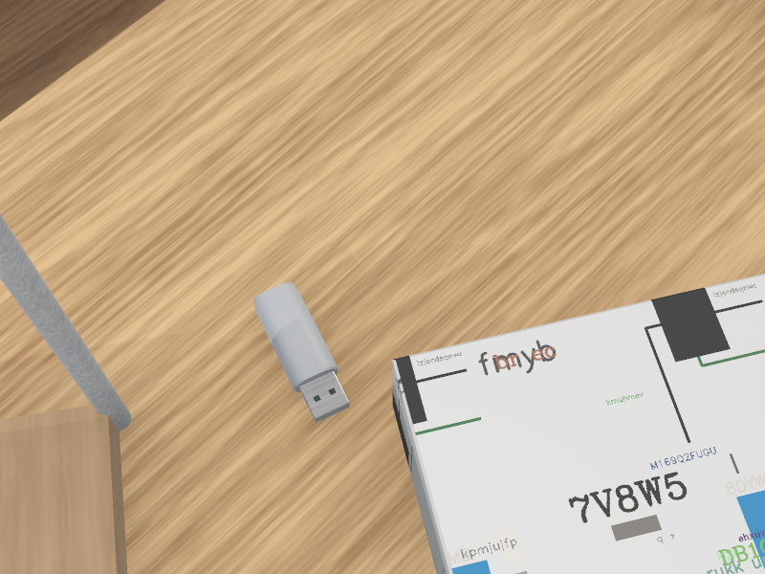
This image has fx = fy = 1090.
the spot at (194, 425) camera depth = 13.7 inches
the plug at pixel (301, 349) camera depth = 13.7 inches
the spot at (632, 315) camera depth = 12.5 inches
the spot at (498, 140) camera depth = 15.5 inches
